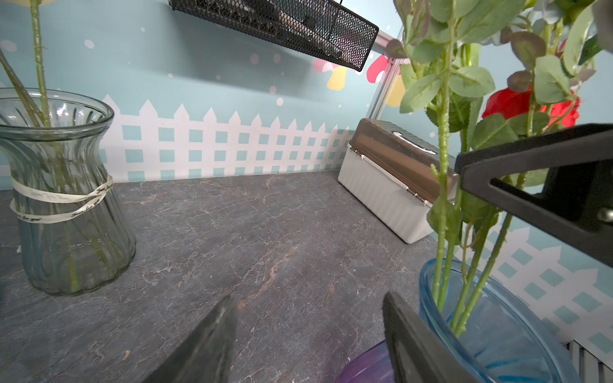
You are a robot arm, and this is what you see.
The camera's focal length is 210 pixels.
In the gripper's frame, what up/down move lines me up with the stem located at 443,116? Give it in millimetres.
59 millimeters up.
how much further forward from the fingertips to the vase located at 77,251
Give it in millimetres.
124 millimeters.
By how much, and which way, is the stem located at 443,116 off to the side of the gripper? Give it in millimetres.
101 millimeters to the right.
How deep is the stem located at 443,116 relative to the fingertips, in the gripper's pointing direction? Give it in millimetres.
104 millimeters.
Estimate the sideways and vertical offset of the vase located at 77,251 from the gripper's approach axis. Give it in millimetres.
266 millimeters to the left, 86 millimeters down.
